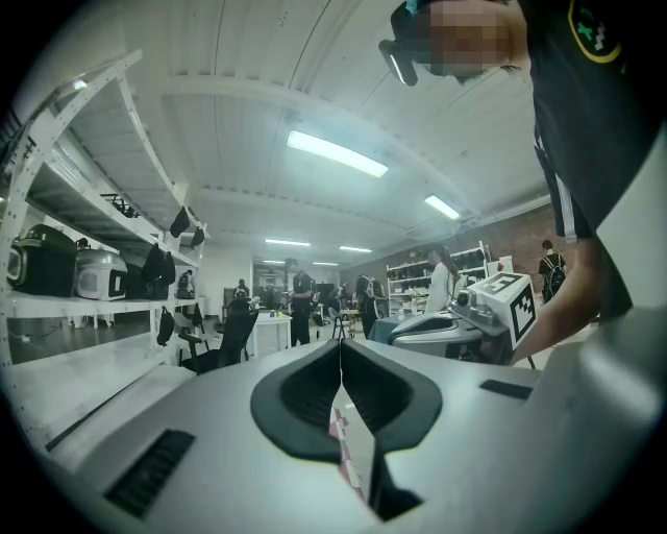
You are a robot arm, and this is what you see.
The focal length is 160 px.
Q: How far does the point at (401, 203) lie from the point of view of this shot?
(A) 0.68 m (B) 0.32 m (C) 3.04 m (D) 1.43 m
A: (C)
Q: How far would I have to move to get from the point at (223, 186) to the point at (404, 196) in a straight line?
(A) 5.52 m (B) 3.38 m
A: (B)
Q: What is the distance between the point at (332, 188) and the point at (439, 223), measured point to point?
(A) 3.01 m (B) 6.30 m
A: (A)
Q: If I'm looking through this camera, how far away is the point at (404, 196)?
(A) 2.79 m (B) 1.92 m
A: (A)
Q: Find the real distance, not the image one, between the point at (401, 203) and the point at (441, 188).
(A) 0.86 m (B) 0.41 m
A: (A)
